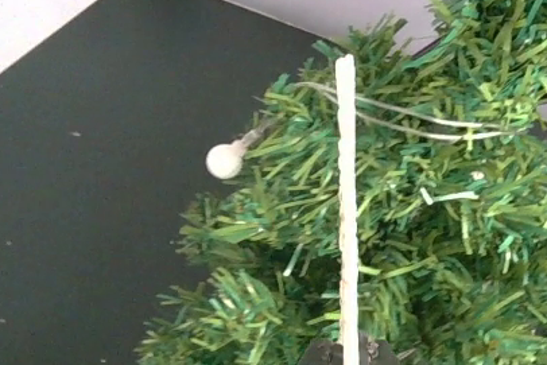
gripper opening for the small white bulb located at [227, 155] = 1.6 centimetres.
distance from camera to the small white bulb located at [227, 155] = 22.9 centimetres.
